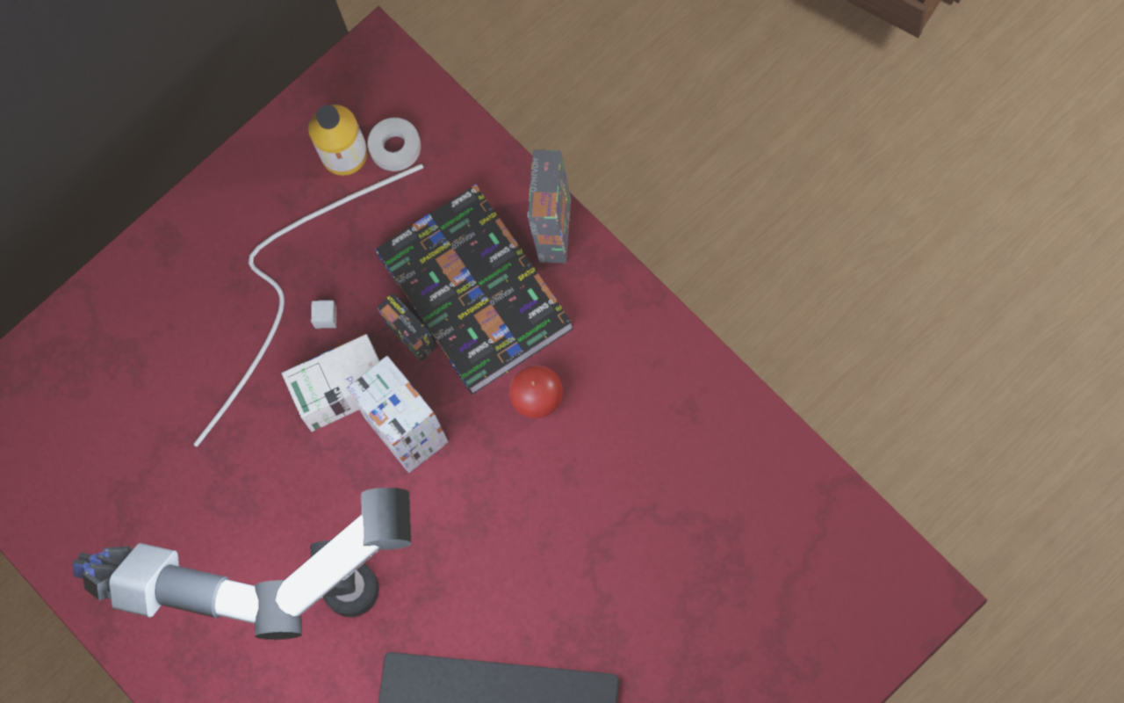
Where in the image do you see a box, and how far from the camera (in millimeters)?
(398, 414), 2886 millimeters

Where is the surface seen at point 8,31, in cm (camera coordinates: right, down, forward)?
(-70.2, -40.6, 290.5)

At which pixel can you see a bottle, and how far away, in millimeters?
(338,139), 3053 millimeters

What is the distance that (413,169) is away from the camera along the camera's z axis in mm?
3141

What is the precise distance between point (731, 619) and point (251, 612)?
25.36 inches

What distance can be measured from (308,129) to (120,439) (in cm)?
48.5

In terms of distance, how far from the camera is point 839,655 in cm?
291.4

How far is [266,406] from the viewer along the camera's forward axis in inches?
120.70

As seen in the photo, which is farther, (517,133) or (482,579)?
(517,133)

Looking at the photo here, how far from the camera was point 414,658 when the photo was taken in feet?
9.65

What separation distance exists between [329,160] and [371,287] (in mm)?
182

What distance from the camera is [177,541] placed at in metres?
3.02

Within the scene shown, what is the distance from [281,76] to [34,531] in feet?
2.90

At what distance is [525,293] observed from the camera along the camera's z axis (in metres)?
3.05

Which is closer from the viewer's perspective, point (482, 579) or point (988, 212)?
point (482, 579)

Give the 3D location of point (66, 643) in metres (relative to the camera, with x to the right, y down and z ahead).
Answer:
(-0.821, 0.484, 3.796)

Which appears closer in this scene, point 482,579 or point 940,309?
point 482,579

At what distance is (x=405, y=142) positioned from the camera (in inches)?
123.56

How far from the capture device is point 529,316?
3.04 metres
